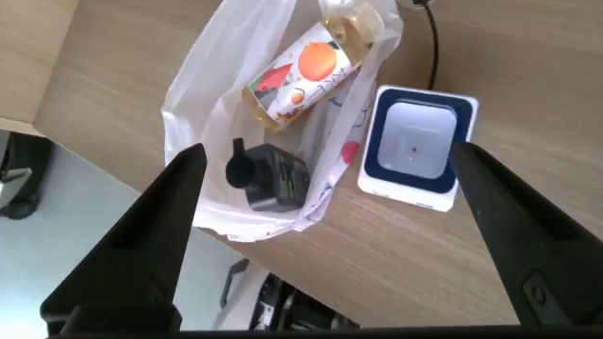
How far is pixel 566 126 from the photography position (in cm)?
30.4

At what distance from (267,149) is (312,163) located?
97mm

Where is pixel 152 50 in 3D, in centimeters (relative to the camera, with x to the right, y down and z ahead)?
(-24.1, -19.3, 50.2)

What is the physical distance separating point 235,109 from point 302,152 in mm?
107

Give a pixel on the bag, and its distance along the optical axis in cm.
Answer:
(192,111), 38.1 cm

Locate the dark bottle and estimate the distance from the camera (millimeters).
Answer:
(271, 176), 289 millimeters

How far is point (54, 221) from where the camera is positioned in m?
1.583

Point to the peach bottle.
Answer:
(302,75)

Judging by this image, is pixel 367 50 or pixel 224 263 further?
pixel 224 263

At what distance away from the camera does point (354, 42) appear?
33.6 cm

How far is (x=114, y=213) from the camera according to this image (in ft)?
4.810

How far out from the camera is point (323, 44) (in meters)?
0.333

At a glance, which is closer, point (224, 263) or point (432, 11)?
point (432, 11)

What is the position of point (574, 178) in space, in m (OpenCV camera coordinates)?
(0.263, 0.009, 0.298)

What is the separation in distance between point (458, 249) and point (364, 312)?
124mm

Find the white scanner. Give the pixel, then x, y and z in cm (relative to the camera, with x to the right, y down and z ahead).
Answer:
(415, 146), at (10.8, -2.2, 29.3)

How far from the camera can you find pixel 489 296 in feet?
1.021

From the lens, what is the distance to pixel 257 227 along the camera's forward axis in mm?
340

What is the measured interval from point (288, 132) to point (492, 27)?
256 millimetres

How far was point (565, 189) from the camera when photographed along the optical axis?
29.9 centimetres

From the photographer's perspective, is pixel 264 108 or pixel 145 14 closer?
pixel 264 108
